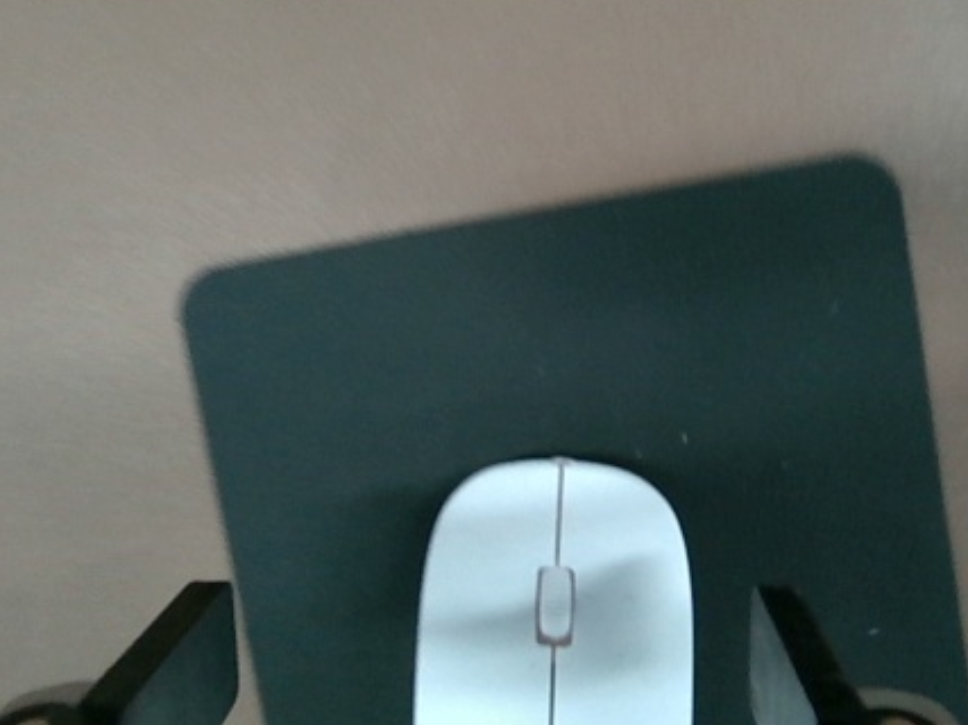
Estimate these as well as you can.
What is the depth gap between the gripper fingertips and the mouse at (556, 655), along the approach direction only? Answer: 1.2 centimeters.
